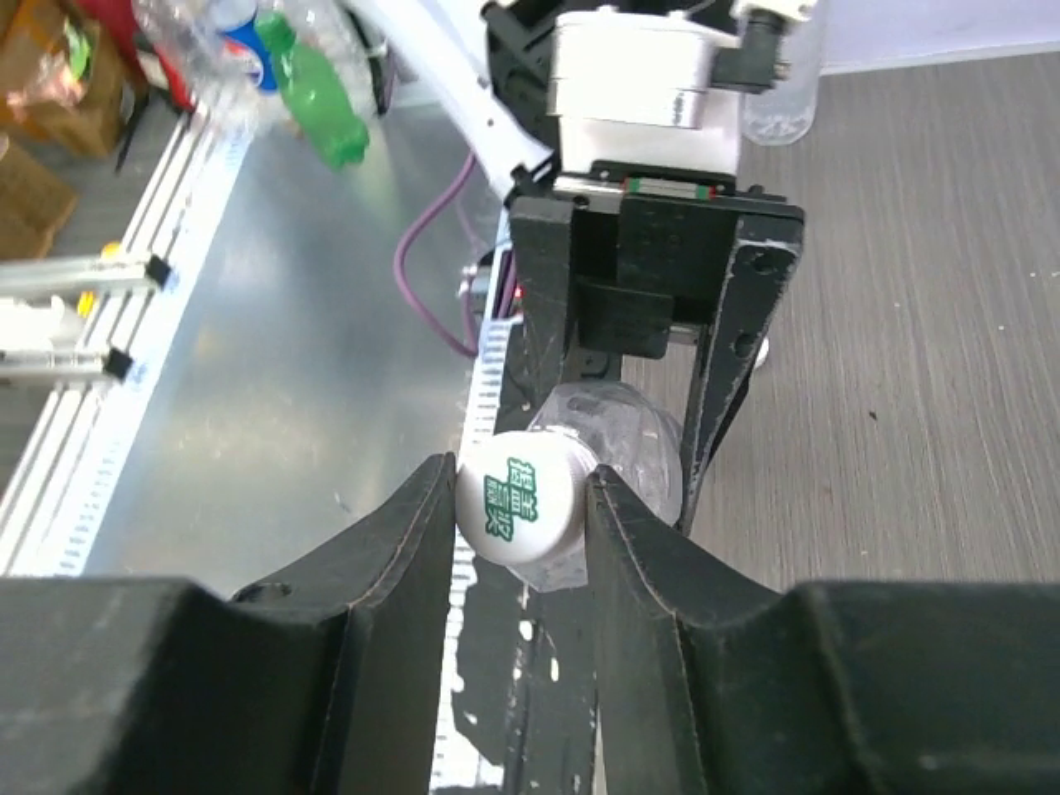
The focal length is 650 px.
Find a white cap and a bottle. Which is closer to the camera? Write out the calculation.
White cap: pixel (520, 481), depth: about 13.9 cm
Bottle: pixel (307, 78), depth: about 63.2 cm
Comparison: 13.9 < 63.2
Answer: white cap
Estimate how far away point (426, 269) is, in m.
0.631
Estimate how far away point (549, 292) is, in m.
0.236
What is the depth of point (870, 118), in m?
0.595
